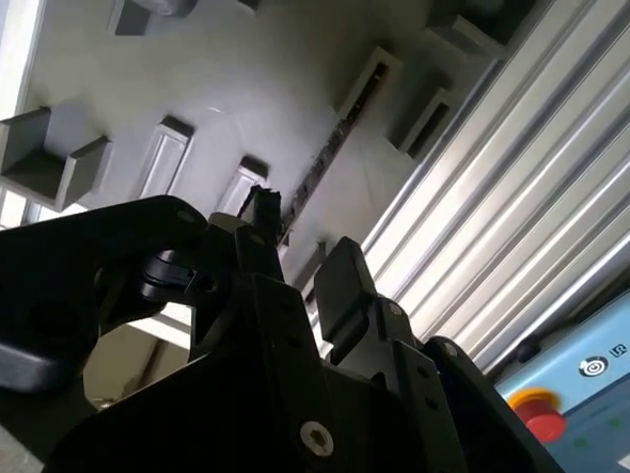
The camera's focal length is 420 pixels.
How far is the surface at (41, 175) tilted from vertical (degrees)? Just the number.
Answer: 5
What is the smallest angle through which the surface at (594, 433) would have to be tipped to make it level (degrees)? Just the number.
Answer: 1
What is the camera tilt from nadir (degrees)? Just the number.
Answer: 27
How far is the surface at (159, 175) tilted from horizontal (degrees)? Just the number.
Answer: 8
